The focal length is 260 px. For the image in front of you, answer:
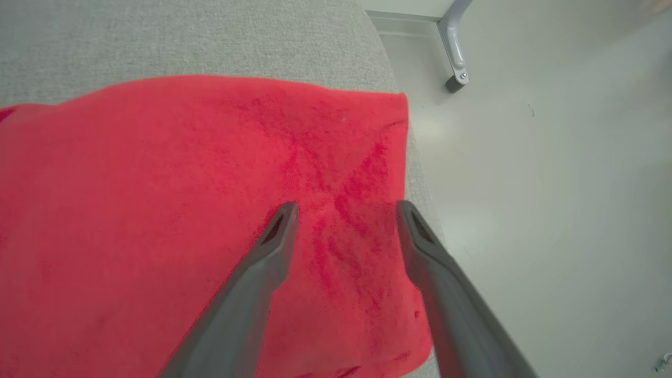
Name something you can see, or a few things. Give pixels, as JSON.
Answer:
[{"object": "metal furniture leg", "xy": [454, 47]}, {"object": "red cloth", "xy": [184, 209]}]

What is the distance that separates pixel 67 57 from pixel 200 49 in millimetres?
87

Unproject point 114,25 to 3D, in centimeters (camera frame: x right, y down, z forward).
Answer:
(-16.7, -12.3, 18.4)

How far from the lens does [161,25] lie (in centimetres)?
19.7

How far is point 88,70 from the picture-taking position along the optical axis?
0.551ft

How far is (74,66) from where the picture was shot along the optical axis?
0.166 meters

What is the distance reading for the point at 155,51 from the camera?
188 mm

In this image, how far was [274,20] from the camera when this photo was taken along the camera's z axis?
0.168 metres

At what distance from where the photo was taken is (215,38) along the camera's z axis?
206 mm

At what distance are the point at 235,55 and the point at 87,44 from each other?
110 millimetres

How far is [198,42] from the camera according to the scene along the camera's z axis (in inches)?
7.94

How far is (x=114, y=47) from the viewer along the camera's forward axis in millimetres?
179

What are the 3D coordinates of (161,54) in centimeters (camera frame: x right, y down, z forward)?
(-13.1, -10.1, 18.9)

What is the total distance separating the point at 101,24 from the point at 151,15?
36 millimetres
